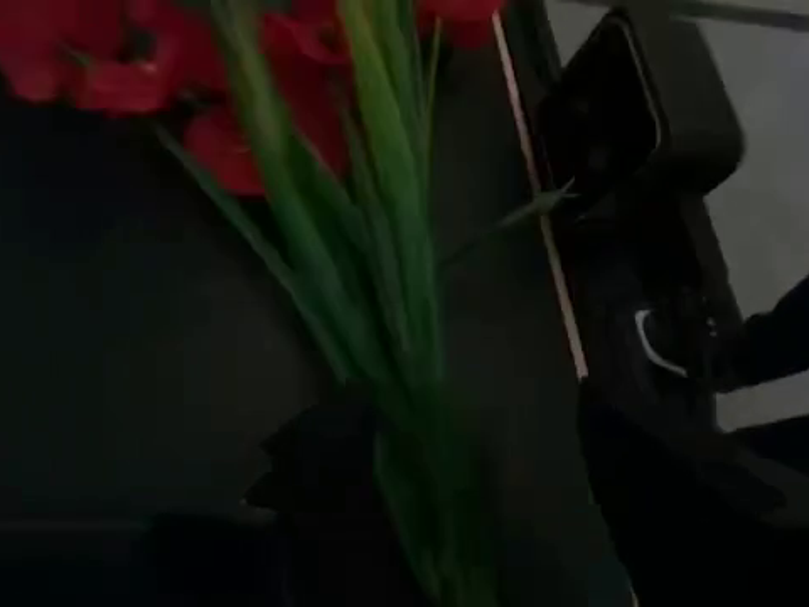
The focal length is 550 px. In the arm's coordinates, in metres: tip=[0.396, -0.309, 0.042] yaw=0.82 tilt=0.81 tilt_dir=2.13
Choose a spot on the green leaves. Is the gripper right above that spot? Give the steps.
Green leaves: pixel (376, 304)
Spot straight below the gripper: (455, 421)
Error right in the picture ≈ -0.020 m
Error up in the picture ≈ 0.025 m
Picture right, in the arm's axes = (cos(yaw), sin(yaw)) = (cos(0.82), sin(0.82)) = (0.682, 0.731)
Picture up, in the arm's axes = (-sin(yaw), cos(yaw)) = (-0.731, 0.682)
Move = error right * picture right + error up * picture up = -0.020 * (0.682, 0.731) + 0.025 * (-0.731, 0.682) = (-0.032, 0.002) m
Target = tip + move = (0.396, -0.309) + (-0.032, 0.002) = (0.364, -0.307) m
Distance to move = sqrt((-0.032)^2 + 0.002^2) = 0.032 m
Lined up (within 0.02 m)? 0.032 >= 0.02, so no
